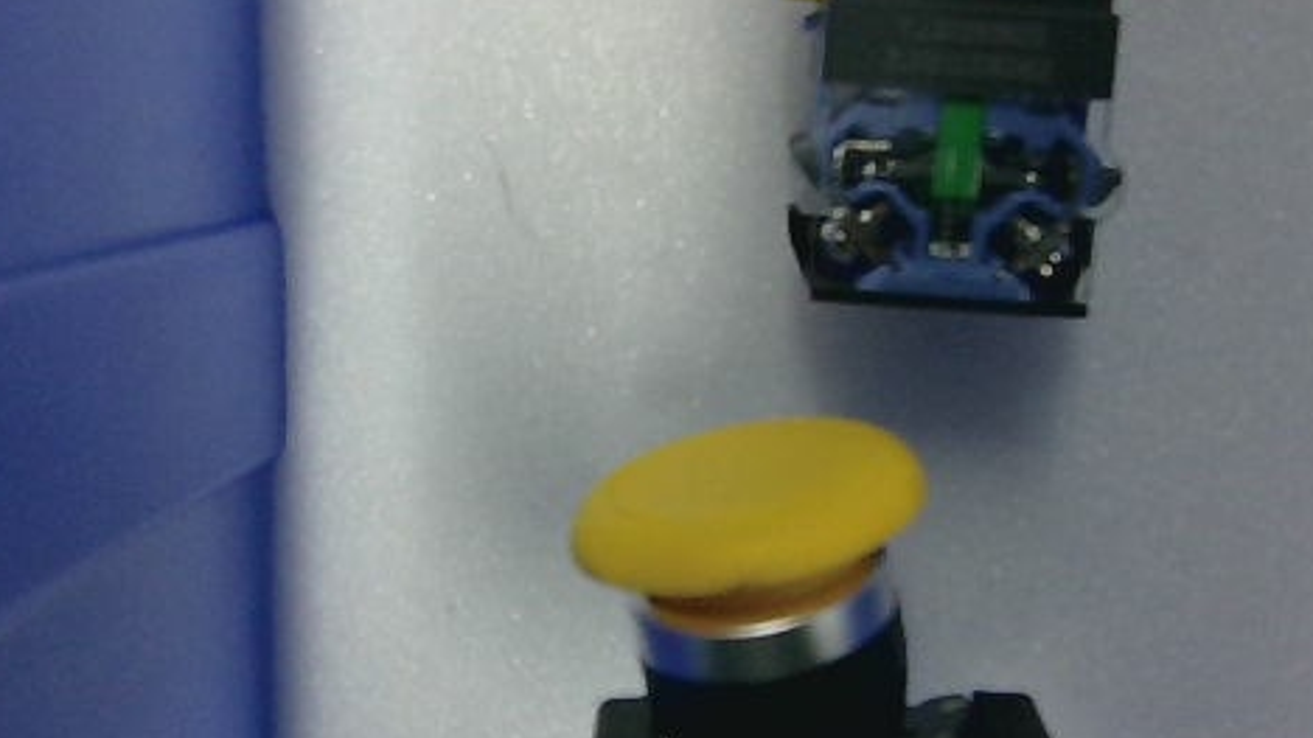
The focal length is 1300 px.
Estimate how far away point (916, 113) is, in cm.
14.7
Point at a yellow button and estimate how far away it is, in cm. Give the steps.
Pixel: (761, 503)
Endpoints: (576, 526), (925, 488)
Size in the image = √((925 − 576)² + (526 − 488)²) = 351 px
Physical size ≈ 4.0 cm
Depth = focal length × physical size / size in the image = 1300 × 4.0 / 351 = 14.8 cm
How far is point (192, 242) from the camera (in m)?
0.15
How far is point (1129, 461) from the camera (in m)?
0.18
